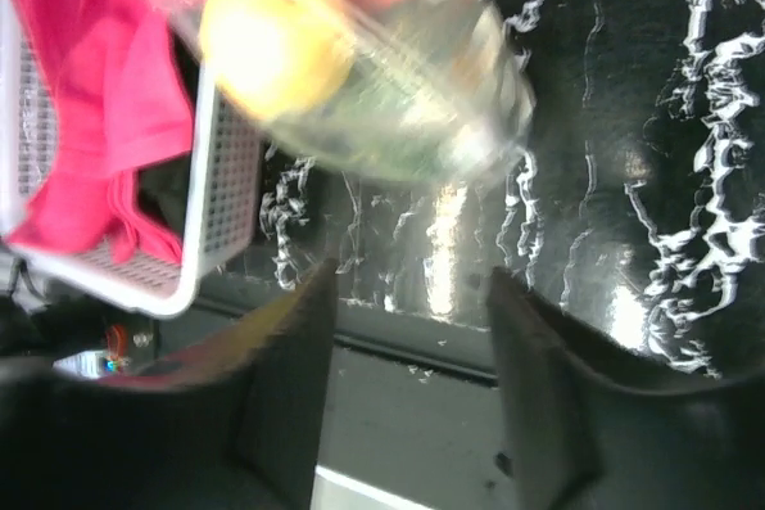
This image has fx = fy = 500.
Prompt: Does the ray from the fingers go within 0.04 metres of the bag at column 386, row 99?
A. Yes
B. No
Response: A. Yes

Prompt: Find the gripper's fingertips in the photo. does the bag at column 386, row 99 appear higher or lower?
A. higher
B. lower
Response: A. higher

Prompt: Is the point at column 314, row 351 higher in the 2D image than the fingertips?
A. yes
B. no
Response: B. no

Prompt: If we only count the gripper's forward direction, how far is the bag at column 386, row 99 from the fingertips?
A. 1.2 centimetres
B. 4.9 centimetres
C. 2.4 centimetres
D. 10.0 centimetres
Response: D. 10.0 centimetres

